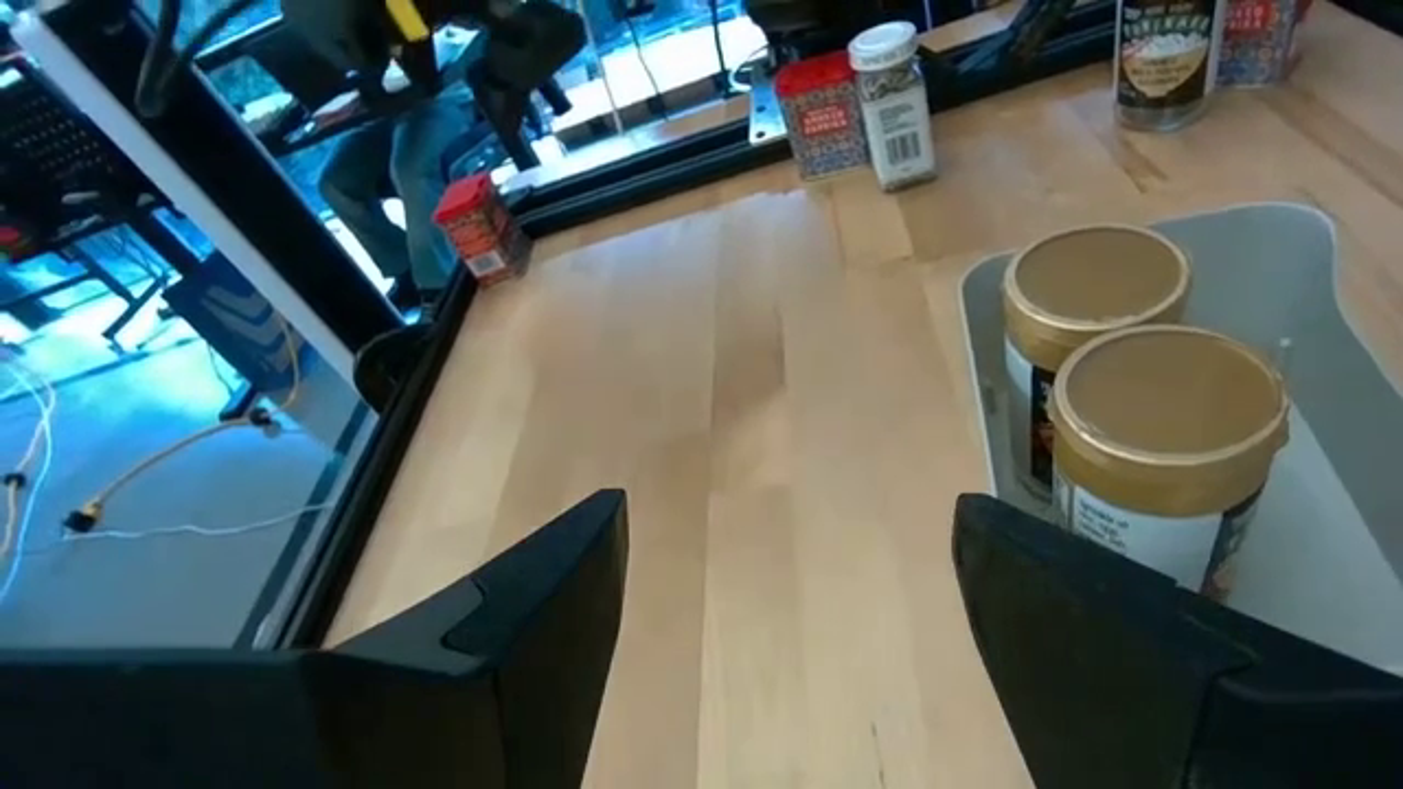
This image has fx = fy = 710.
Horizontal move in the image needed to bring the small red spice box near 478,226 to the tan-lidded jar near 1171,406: right.
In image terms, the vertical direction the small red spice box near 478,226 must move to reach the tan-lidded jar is down.
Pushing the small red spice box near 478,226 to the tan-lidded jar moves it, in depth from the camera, closer
